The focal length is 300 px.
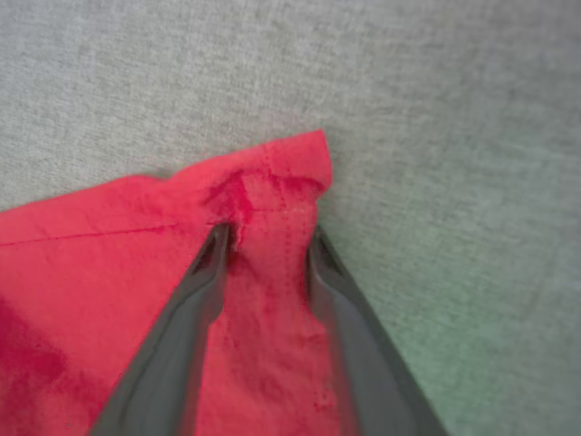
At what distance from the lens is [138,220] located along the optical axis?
0.107 metres

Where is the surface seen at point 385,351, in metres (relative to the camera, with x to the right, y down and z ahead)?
(0.021, 0.030, 0.067)

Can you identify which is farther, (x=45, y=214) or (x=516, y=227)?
(x=45, y=214)

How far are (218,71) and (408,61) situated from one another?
2.09 inches

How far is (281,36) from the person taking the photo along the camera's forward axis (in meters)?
0.082

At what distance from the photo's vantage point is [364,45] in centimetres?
8.0

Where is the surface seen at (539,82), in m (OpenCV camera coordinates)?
(0.062, -0.034, 0.076)

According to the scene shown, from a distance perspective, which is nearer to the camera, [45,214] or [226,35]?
[226,35]

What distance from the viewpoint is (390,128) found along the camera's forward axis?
8.3 cm

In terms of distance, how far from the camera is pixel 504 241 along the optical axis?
0.084m

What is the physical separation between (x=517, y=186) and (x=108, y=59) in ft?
0.422

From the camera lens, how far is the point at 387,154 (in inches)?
3.31

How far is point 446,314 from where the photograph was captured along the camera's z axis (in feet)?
0.298

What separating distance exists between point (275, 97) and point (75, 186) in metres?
0.082

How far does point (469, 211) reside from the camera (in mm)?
84

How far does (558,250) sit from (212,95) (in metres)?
0.106

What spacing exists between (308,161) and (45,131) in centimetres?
10.0

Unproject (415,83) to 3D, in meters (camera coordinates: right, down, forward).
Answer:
(0.033, -0.035, 0.080)

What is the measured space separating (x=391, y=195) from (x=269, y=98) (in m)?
0.045

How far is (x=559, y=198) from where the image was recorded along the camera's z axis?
80 mm
